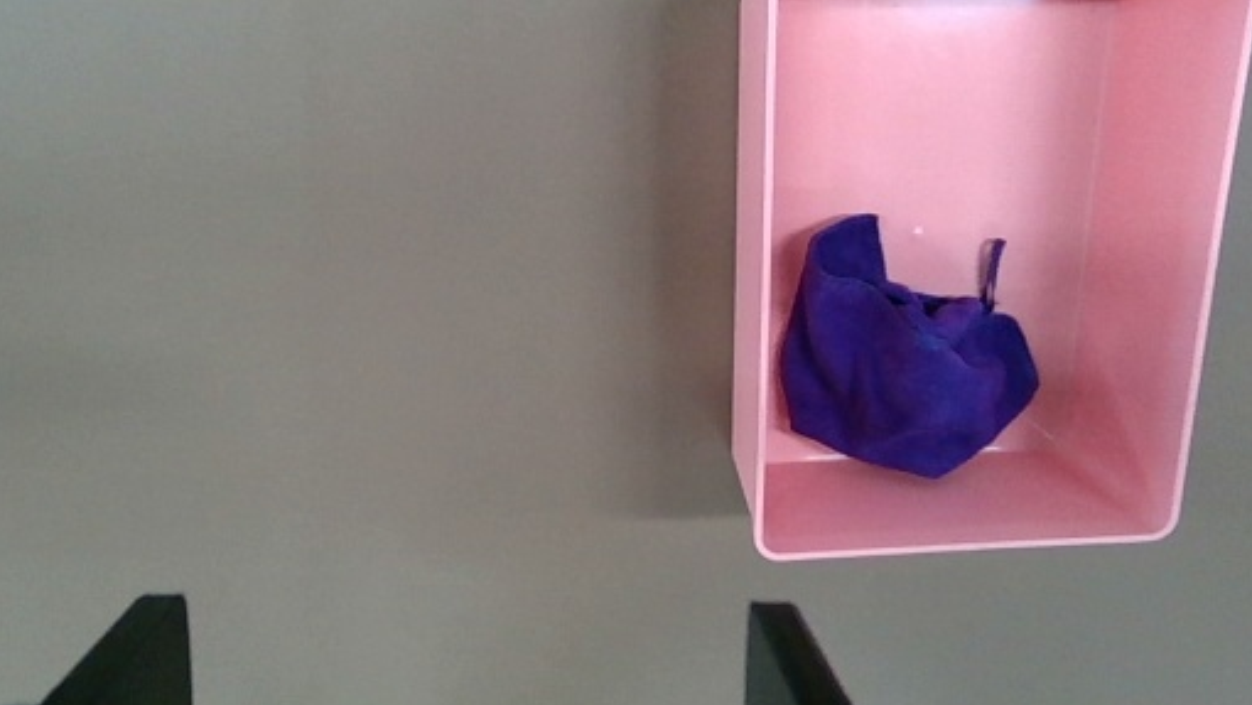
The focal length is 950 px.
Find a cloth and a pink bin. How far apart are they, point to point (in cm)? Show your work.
Cloth: pixel (902, 379), depth ≈ 54.4 cm
Pink bin: pixel (754, 249), depth ≈ 52.1 cm
Offset in the image plane ≈ 11.6 cm
Depth offset = 54.4 − 52.1 = 2.3 cm
Total distance = √(offset in the image plane² + depth offset²) = √(11.6² + 2.3²) = 11.8 cm
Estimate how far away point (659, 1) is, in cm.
54.5
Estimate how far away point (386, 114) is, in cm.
55.7
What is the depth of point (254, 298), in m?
0.582
